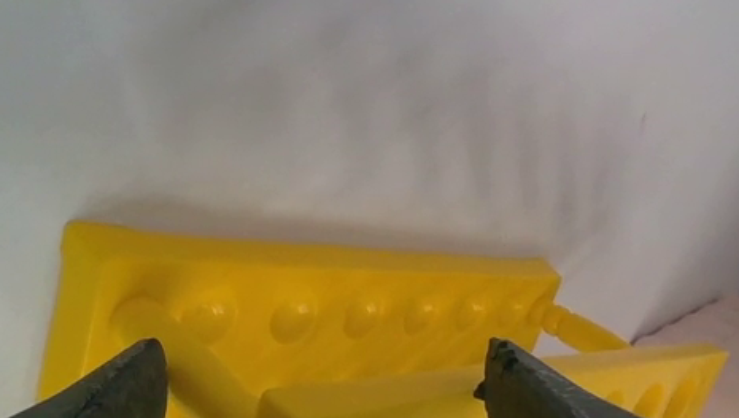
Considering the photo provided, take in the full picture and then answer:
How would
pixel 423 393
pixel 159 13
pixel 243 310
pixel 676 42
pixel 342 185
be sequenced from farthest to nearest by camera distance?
pixel 676 42 > pixel 342 185 > pixel 243 310 > pixel 159 13 > pixel 423 393

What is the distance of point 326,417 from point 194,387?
0.033 metres

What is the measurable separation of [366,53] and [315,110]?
24mm

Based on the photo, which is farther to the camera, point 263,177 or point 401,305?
point 401,305

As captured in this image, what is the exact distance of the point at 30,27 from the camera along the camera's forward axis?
0.146 m

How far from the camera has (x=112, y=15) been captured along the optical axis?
0.517 feet

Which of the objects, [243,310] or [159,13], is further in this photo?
[243,310]

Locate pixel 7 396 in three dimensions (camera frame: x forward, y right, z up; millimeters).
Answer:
(168, -94, -48)

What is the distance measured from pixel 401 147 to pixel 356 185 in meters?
0.022

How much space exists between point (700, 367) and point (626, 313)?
0.180 meters

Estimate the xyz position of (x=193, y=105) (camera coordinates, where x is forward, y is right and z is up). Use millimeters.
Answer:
(179, -46, 27)

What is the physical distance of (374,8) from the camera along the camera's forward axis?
211 millimetres

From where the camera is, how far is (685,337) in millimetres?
463

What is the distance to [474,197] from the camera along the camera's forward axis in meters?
0.280

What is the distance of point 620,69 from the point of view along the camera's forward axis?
0.323 m

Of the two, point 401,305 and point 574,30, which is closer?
point 401,305

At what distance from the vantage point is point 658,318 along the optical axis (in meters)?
0.479

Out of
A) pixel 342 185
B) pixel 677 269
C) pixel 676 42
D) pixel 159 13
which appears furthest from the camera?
pixel 677 269

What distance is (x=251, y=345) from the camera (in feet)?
0.631

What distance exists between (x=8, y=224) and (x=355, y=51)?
0.110 meters

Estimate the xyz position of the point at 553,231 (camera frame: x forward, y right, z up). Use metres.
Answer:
(0.333, 0.088, -0.011)

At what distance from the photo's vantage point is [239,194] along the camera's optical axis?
7.81 inches

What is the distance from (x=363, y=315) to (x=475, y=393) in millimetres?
81
